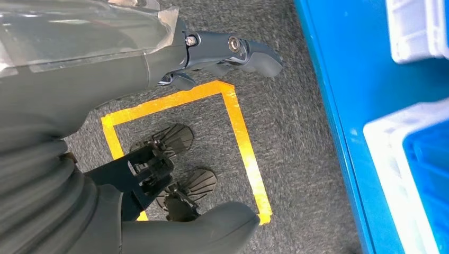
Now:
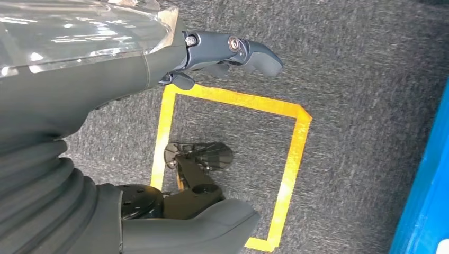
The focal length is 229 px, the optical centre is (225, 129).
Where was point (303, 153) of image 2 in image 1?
[244, 119]
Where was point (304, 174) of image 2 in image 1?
[256, 137]
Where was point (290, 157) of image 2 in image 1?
[236, 128]
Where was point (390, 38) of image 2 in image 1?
out of view
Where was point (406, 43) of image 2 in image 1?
out of view
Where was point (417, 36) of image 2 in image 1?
out of view
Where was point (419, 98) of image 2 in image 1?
hidden
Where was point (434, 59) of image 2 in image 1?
out of view
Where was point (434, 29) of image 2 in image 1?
out of view
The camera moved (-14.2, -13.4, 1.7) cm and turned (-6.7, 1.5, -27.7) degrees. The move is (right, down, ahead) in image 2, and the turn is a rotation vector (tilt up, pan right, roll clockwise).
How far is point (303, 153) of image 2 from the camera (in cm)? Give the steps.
Match in image 1: (244, 119)
Lens distortion: small
Without the rotation = (244, 119) rotated by (6.7, -1.5, 27.7) degrees = (247, 102)
Disparity in x = 247 - 303 = -56 px
Pixels from centre = 247 - 225 = 22 px
Depth = (focal length * move right - pixels from centre * move ahead) / disparity = (229 * (-14.2) - 22 * 1.7) / (-56) = (-3251.8 - 37.4) / (-56) = -3289.2 / (-56) = 58.7 cm
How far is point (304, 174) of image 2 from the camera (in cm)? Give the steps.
Match in image 1: (256, 137)
Lens distortion: small
Without the rotation = (256, 137) rotated by (6.7, -1.5, 27.7) degrees = (249, 123)
Disparity in x = 249 - 304 = -55 px
Pixels from centre = 249 - 225 = 24 px
Depth = (focal length * move right - pixels from centre * move ahead) / disparity = (229 * (-14.2) - 24 * 1.7) / (-55) = (-3251.8 - 40.8) / (-55) = -3292.6 / (-55) = 59.9 cm
